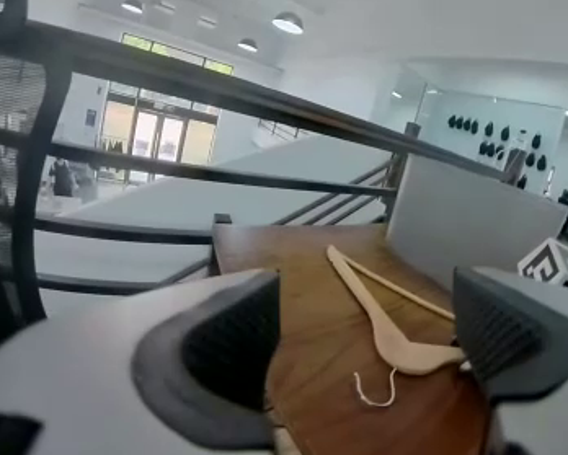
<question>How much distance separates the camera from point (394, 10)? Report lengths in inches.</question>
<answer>The estimated depth of point (394, 10) from the camera is 96.8 in.</answer>
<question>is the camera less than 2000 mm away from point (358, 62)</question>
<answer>No.</answer>
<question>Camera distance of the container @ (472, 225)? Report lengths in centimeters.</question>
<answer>The container @ (472, 225) lies at roughly 35.6 cm from the camera.</answer>
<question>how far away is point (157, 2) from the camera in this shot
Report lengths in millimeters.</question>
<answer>From the lens, point (157, 2) is about 4124 mm away.</answer>
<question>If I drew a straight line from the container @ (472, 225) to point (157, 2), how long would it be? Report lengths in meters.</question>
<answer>The estimated distance from point (157, 2) to the container @ (472, 225) is 7.022 m.</answer>
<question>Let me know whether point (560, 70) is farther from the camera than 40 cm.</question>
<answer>Yes.</answer>
